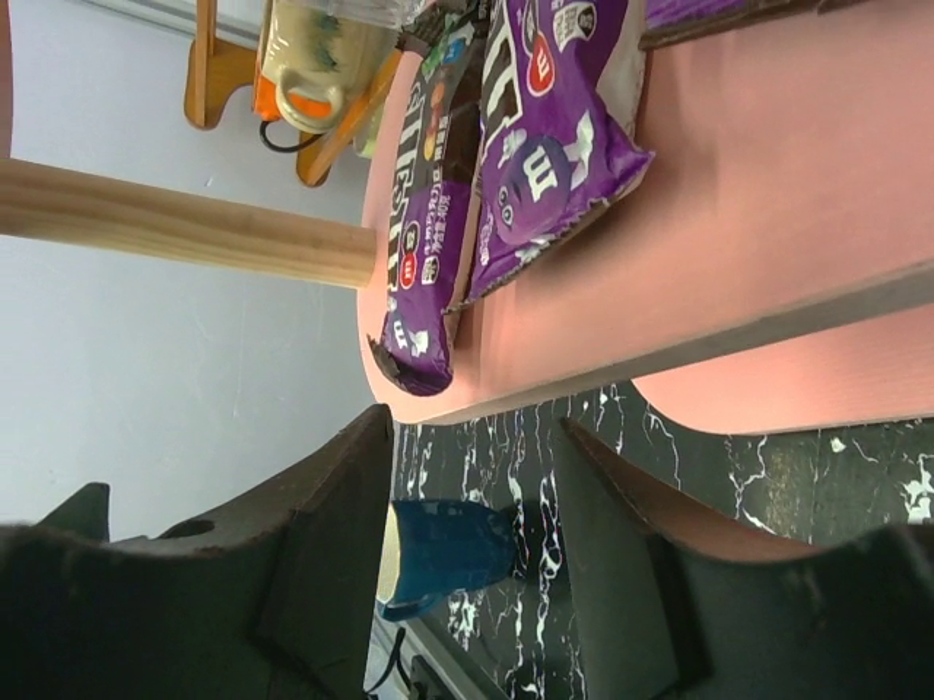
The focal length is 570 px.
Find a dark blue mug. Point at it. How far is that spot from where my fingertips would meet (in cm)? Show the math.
Where the fingertips would meet: pixel (466, 431), depth ≈ 14.9 cm
Dark blue mug: pixel (445, 547), depth ≈ 45.3 cm
Forward = object depth − fingertip depth = 45.3 − 14.9 = 30.4 cm
Right of the fingertips ≈ -2.0 cm
Down from the fingertips ≈ 13.3 cm
Straight-line distance = √(forward² + right² + down²) = √(30.4² + (-2.0)² + 13.3²) = 33.2 cm
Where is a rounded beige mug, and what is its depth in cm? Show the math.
Pixel: (323, 57)
Edge pixels: (265, 56), (366, 86)
Apparent size = √((366 − 265)² + (86 − 56)²) = 105 px
True size ≈ 7.8 cm
Distance from the camera = focal length × true size ÷ apparent size = 570 × 7.8 ÷ 105 = 42.3 cm
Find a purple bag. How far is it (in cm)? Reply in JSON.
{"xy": [562, 69], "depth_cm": 10.1}
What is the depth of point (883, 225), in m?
0.067
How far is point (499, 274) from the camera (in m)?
0.130
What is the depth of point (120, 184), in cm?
22.9
